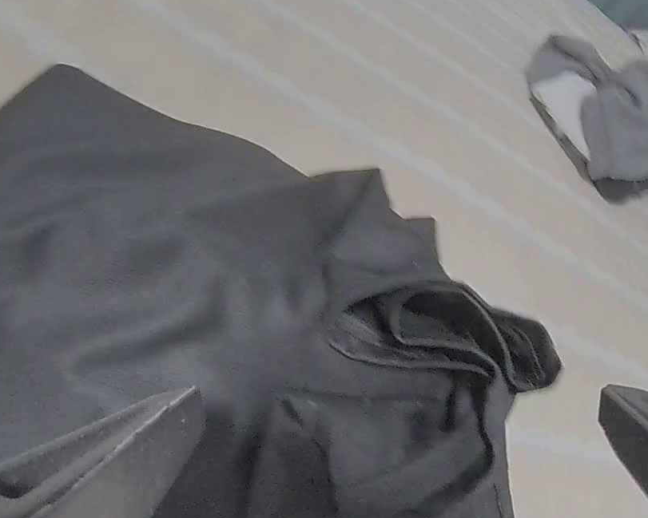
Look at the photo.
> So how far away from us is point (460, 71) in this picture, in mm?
I'd estimate 358mm.
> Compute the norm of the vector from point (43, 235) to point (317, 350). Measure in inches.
roughly 4.7in
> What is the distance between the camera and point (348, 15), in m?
Estimated at 0.322m.
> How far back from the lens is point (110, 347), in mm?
Around 146mm.
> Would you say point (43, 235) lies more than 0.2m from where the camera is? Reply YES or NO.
NO
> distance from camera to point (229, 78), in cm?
Maybe 24.0cm.
